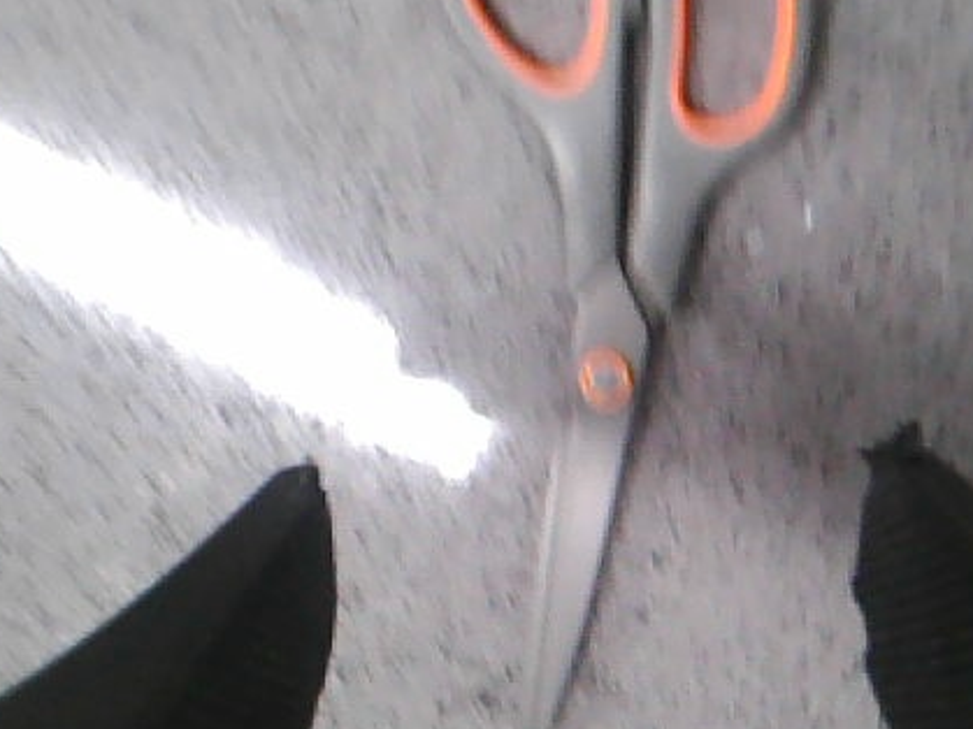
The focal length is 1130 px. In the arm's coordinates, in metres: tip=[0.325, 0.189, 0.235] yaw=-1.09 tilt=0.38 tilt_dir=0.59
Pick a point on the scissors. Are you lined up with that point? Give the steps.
Scissors: at (625, 265)
Spot straight below the gripper: (631, 398)
Error right in the image ≈ -0.001 m
Error up in the image ≈ 0.026 m
Image right, in the arm's axes = (cos(yaw), sin(yaw)) = (cos(-1.09), sin(-1.09)) = (0.462, -0.887)
Image up, in the arm's axes = (-sin(yaw), cos(yaw)) = (0.887, 0.462)
Move = error right · image right + error up · image up = -0.001 · (0.462, -0.887) + 0.026 · (0.887, 0.462) = (0.023, 0.013) m
Target = tip + move = (0.325, 0.189) + (0.023, 0.013) = (0.348, 0.202) m
Length of the move = √(0.023² + 0.013²) = 0.026 m
Lined up (within 0.02 m)? 0.026 ≥ 0.02, so no
